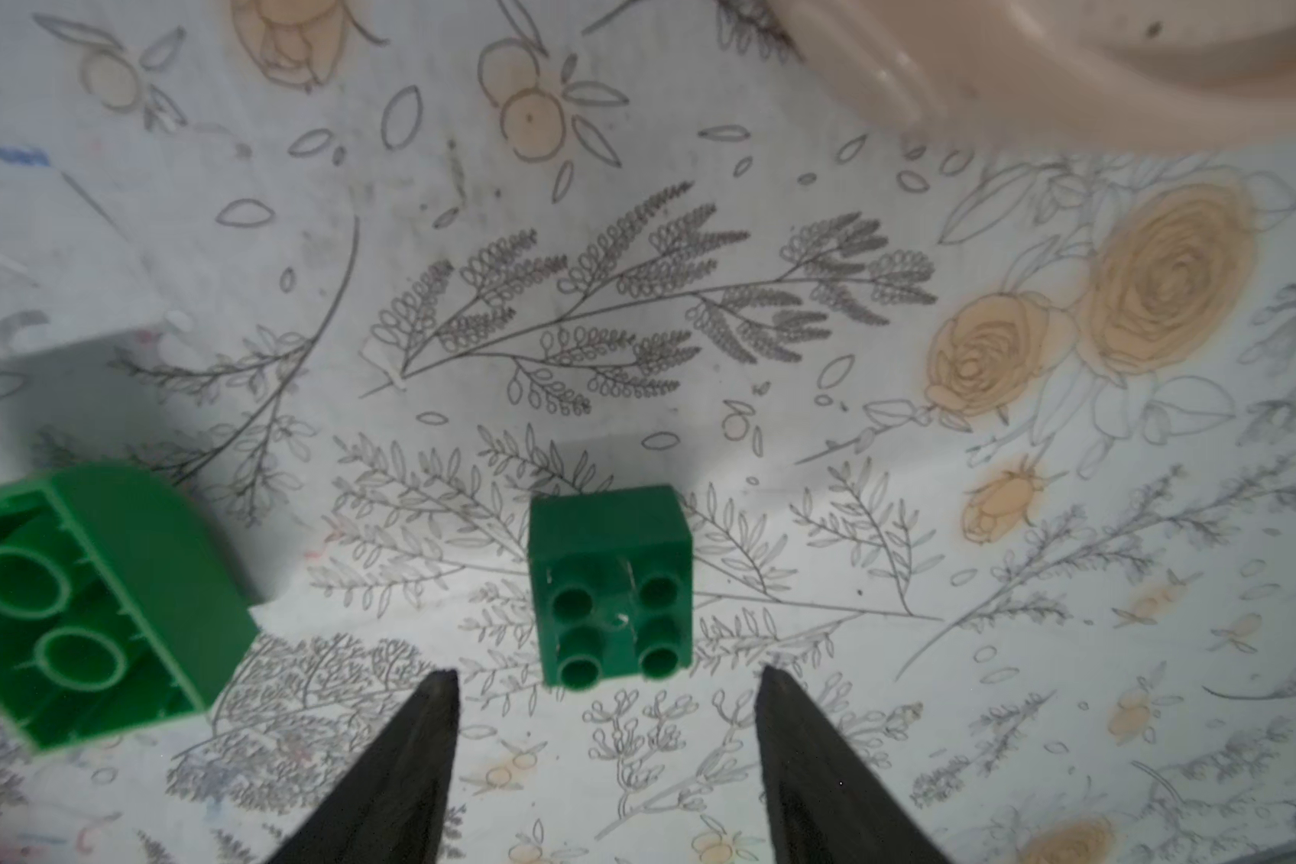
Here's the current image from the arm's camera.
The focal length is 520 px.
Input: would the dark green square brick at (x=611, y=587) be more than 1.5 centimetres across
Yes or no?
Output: yes
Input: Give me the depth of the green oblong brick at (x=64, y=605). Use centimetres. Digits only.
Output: 8.6
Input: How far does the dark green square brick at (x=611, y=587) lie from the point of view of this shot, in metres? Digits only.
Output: 0.097
